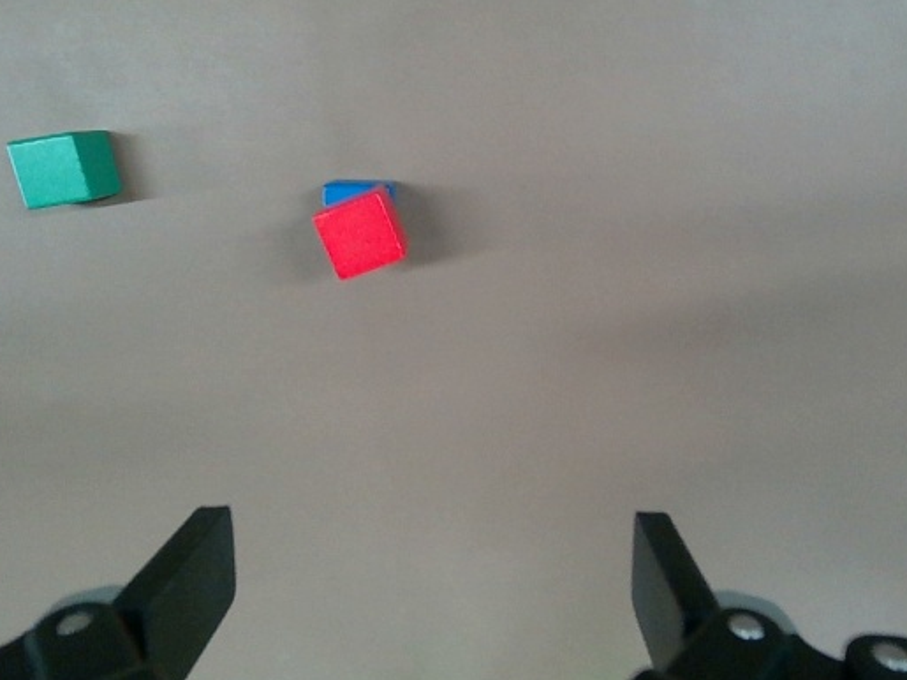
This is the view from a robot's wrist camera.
Query: In the real world, how wide is the red block at (360, 235)? In cm, please. Just the number.
Result: 5.3
Query: Work out how far the red block at (360, 235) is from the blue cube at (360, 191). In cm, please. Just the number.
Result: 5.8
Query: depth of the blue cube at (360, 191)
In cm, please. Just the number.
Result: 50.3
